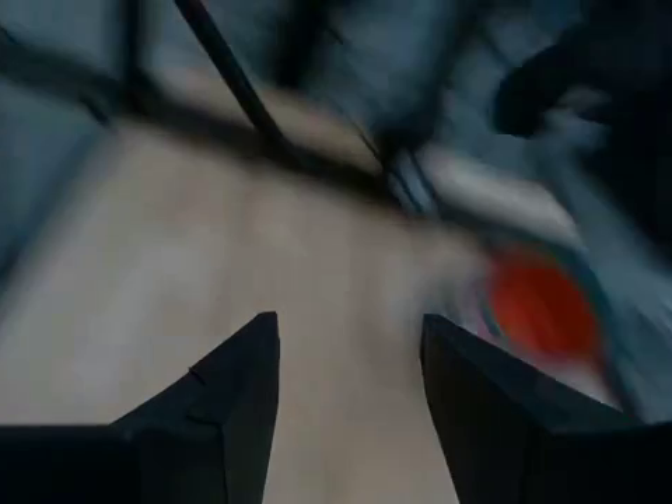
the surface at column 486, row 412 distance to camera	0.074 metres
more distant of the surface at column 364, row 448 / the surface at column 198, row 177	The surface at column 198, row 177
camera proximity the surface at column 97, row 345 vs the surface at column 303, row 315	The surface at column 97, row 345
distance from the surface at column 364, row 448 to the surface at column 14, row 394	0.291 metres
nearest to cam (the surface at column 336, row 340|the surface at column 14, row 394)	The surface at column 14, row 394
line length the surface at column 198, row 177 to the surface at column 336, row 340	0.251 metres
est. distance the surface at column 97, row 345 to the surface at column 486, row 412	0.379 metres
